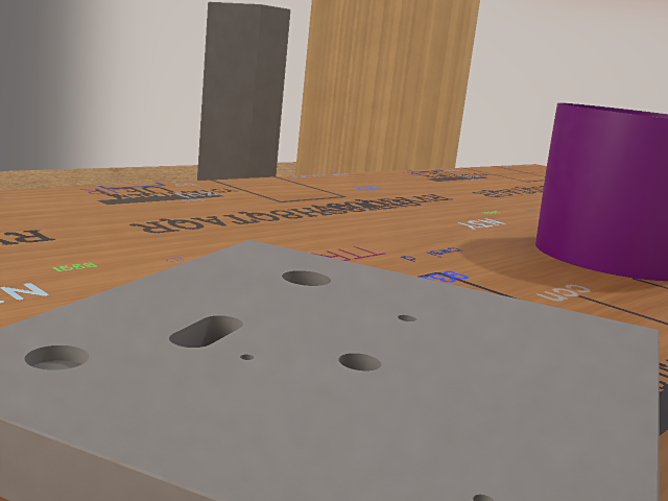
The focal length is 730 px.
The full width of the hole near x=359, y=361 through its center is 0.014 m.
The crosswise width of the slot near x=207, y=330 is 0.014 m.
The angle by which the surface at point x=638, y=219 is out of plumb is 2°.
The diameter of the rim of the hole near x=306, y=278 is 0.021 m.
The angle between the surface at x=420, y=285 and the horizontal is 0°.
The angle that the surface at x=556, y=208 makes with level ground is 88°.
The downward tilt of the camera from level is 15°.
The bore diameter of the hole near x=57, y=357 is 0.018 m.
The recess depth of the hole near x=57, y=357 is 0.005 m.
